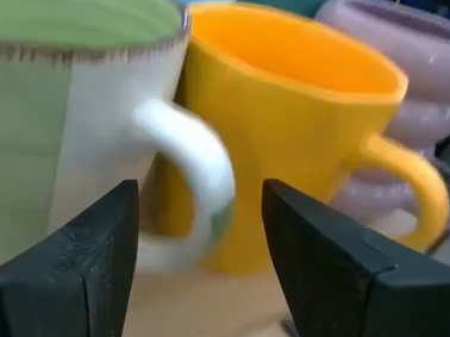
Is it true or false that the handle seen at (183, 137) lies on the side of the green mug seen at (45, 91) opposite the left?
true
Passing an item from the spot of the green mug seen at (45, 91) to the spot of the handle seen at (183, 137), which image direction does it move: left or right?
right
